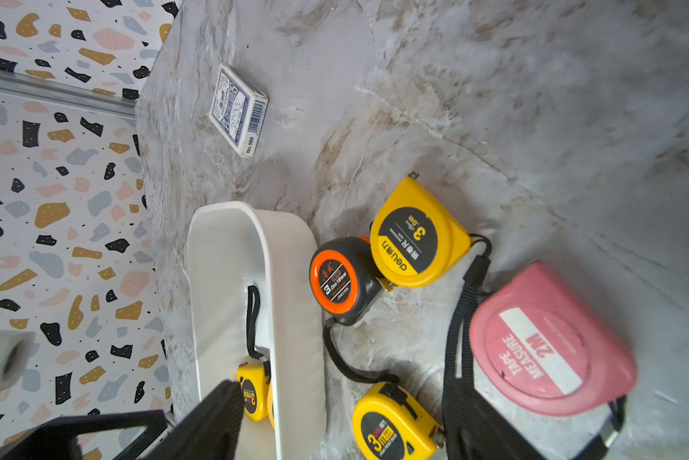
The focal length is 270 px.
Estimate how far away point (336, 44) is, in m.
0.224
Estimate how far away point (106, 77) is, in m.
0.598
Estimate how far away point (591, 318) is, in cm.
11.7
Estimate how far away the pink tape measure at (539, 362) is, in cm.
12.4
